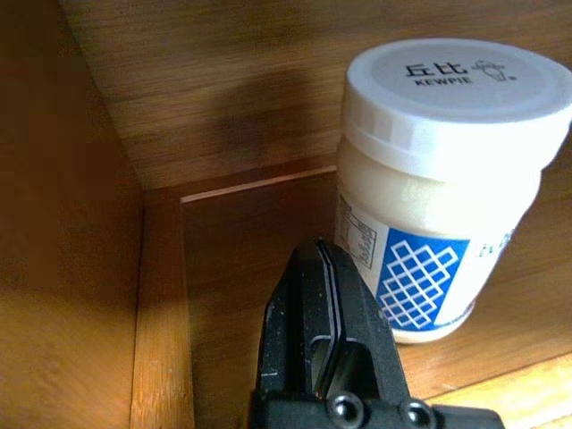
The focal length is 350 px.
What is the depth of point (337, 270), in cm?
8.4
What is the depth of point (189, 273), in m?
0.18
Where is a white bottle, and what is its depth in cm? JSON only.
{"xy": [456, 122], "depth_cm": 8.0}
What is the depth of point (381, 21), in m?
0.19
